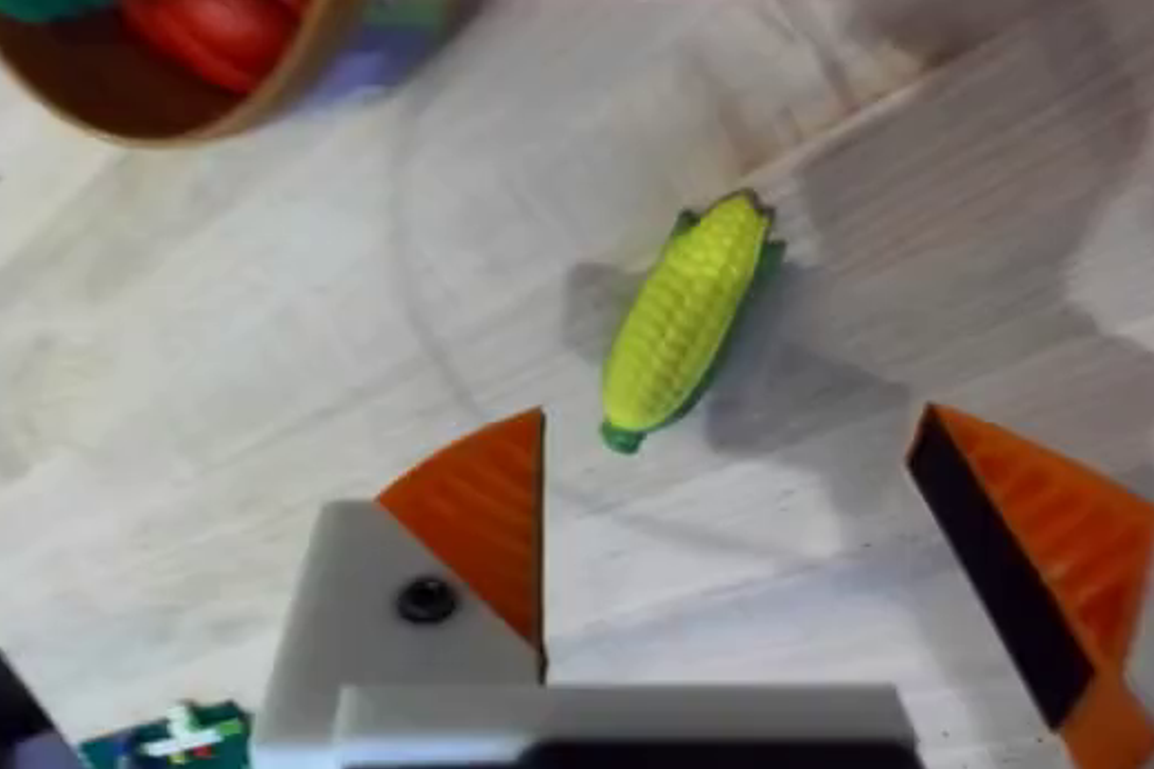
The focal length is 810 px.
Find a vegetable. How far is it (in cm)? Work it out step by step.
Location: (685, 318)
Edges: (609, 445), (756, 194)
Size in pixels = sqrt((756 - 609)**2 + (445 - 194)**2) = 291 px
Real size ~ 9.5 cm
Depth = focal length * real size / size in pixels = 810 * 9.5 / 291 = 26.4 cm
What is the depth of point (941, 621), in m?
0.289
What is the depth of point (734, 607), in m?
0.318
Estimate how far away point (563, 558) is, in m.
0.340
